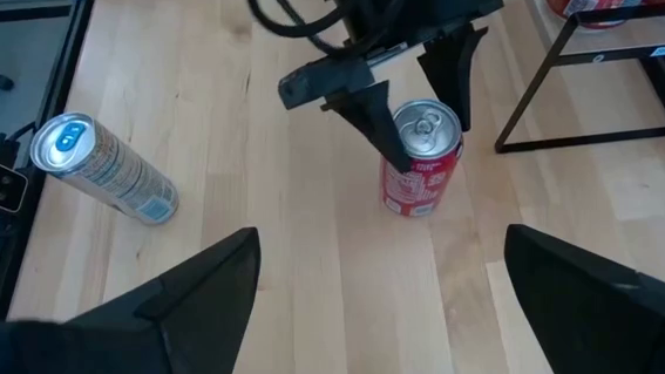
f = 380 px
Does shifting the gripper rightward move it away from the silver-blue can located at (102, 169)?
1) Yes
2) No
1)
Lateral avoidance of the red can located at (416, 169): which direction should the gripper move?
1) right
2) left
2)
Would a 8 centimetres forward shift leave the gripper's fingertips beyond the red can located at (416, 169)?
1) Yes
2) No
2)
